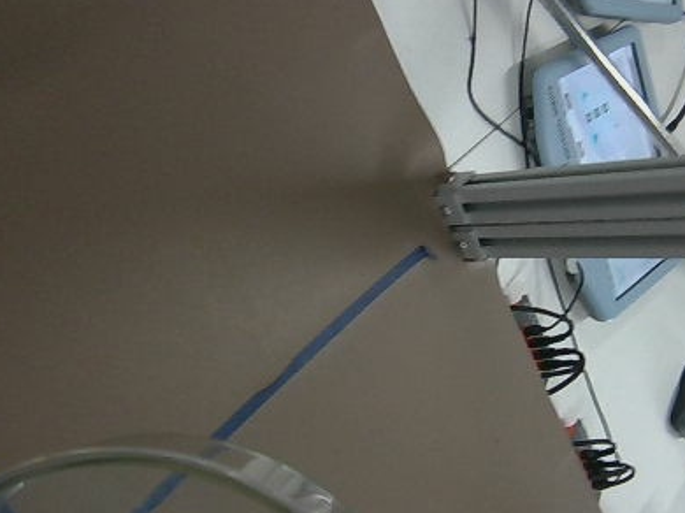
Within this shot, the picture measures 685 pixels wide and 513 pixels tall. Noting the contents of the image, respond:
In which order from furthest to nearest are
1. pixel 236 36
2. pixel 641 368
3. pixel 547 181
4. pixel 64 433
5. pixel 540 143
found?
pixel 641 368
pixel 540 143
pixel 547 181
pixel 236 36
pixel 64 433

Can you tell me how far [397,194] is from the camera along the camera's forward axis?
47.3cm

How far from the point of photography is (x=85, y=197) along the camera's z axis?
16.63 inches

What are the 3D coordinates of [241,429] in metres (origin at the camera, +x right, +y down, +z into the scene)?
(-0.053, 0.091, 0.425)

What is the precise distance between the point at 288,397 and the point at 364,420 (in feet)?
0.157

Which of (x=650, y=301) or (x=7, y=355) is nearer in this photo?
(x=7, y=355)

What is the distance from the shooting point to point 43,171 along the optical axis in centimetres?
42.1

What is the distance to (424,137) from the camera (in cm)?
48.4

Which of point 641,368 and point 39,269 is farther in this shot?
point 641,368

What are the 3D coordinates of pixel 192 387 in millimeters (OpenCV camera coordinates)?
(-77, 68, 420)

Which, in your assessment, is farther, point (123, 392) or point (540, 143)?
point (540, 143)

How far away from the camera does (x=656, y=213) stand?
0.496m

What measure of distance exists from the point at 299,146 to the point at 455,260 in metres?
0.117

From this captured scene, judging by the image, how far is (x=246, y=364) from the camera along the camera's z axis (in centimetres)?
42.9

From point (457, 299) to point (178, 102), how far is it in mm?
195

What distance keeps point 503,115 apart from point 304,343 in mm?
406

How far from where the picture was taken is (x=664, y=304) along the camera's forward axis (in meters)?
0.875

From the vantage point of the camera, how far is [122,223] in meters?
0.424

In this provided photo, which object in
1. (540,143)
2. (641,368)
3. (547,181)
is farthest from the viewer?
(641,368)

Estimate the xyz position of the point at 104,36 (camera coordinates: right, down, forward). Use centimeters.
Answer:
(-12.3, -11.4, 43.4)

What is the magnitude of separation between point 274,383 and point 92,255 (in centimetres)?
11.5

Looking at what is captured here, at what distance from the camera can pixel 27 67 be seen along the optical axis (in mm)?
426

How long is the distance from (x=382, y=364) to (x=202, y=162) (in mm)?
148
